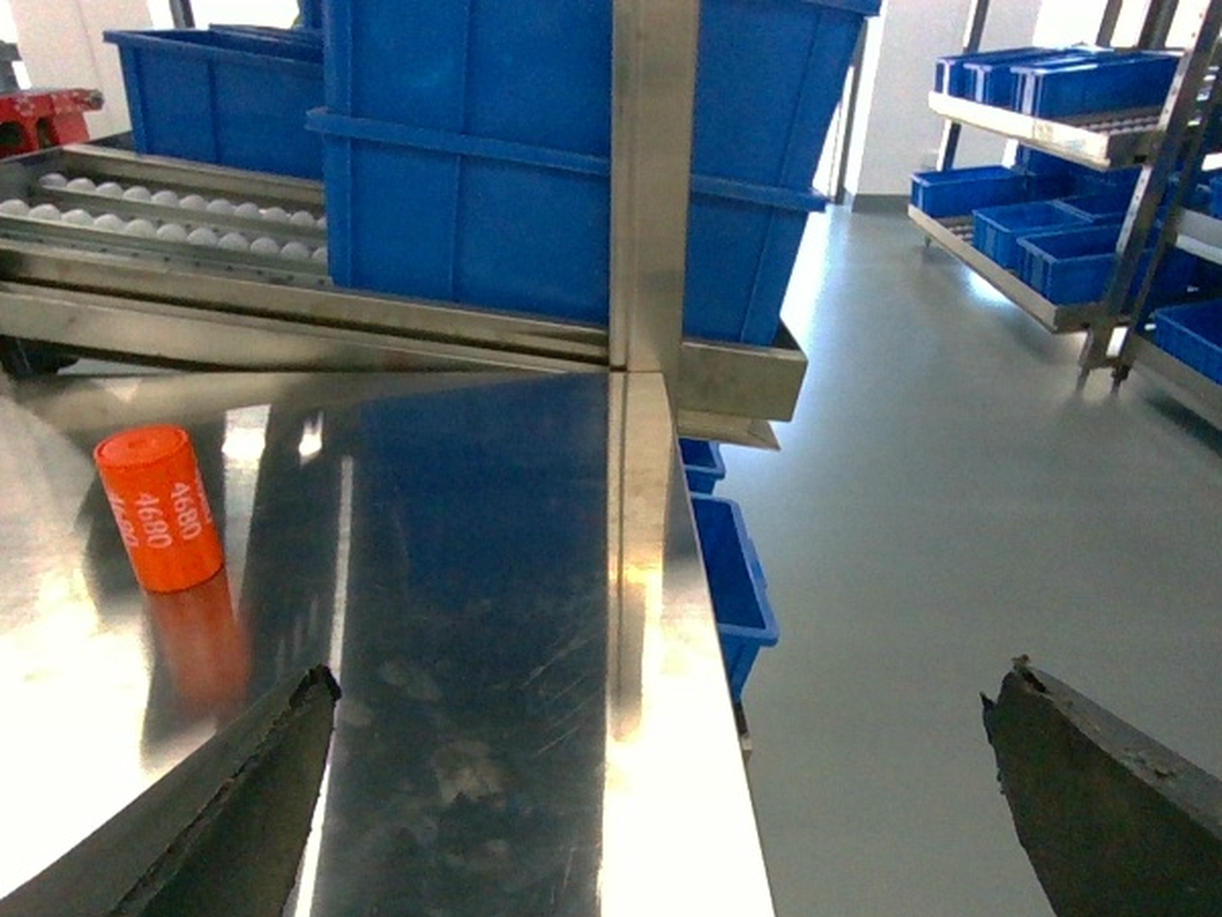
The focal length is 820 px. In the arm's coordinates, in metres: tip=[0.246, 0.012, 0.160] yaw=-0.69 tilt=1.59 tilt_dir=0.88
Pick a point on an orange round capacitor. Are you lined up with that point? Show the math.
Orange round capacitor: pixel (147, 463)
Spot straight below the gripper: below the image
Offset right in the image ≈ -0.240 m
Offset up in the image ≈ 0.299 m
Image right, in the arm's axes = (cos(yaw), sin(yaw)) = (cos(-0.69), sin(-0.69)) = (0.771, -0.637)
Image up, in the arm's axes = (-sin(yaw), cos(yaw)) = (0.637, 0.771)
Move = offset right × image right + offset up × image up = -0.240 × (0.771, -0.637) + 0.299 × (0.637, 0.771) = (0.005, 0.383) m
Goal = tip + move = (0.246, 0.012) + (0.005, 0.383) = (0.251, 0.395) m
Length of the move = √(0.005² + 0.383²) = 0.383 m
Lined up (within 0.02 m)? 0.383 ≥ 0.02, so no
